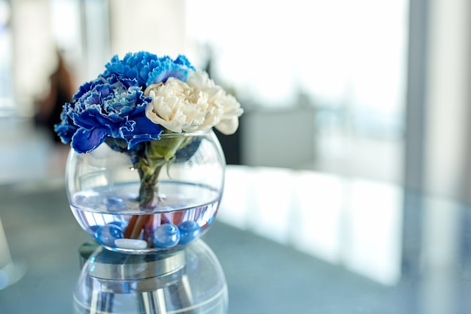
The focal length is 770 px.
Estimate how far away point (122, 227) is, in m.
0.573
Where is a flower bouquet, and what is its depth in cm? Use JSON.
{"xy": [147, 139], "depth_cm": 53.5}
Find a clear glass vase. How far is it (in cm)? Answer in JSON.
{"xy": [148, 192], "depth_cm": 58.2}
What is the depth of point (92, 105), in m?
0.527
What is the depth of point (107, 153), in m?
0.576
